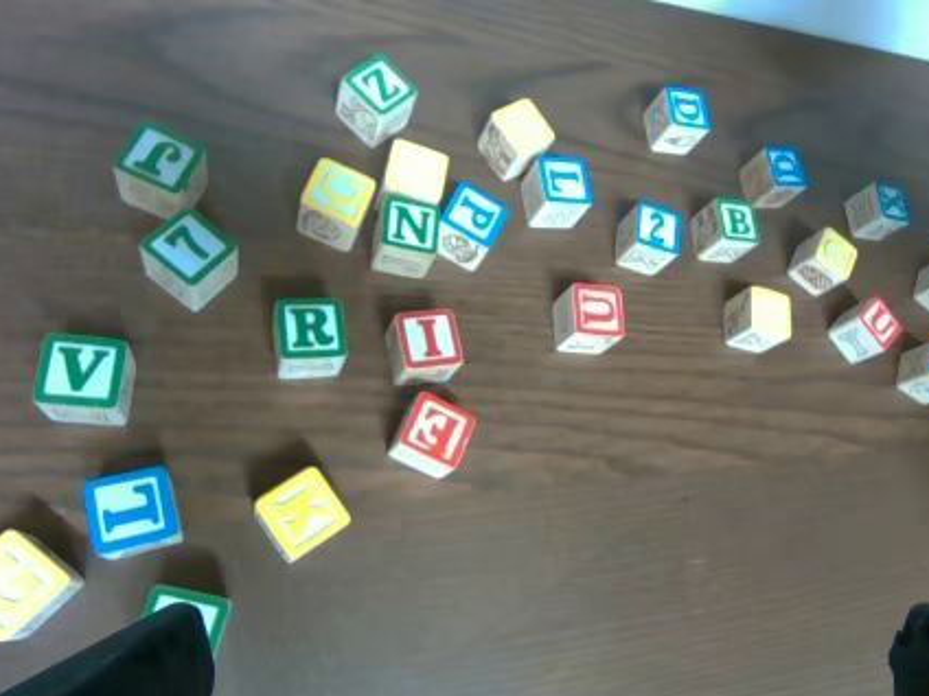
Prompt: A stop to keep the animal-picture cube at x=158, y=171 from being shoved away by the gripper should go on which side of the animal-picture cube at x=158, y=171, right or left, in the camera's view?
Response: left

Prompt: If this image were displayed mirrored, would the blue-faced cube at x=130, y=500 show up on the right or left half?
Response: right

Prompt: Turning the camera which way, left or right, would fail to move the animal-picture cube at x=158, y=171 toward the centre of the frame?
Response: right

